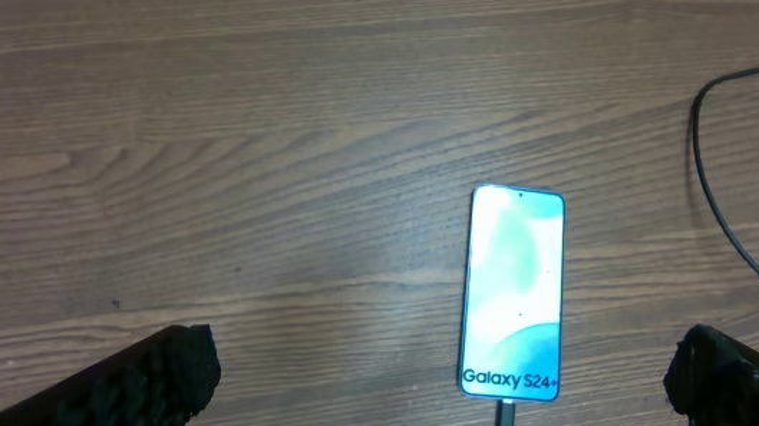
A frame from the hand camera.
In which lateral direction, left or right, does the phone at (515, 264) sit relative to the gripper?
right
How much does the wrist need to advance for the fingertips to be even with the phone at (515, 264), in inches?
8.9 inches
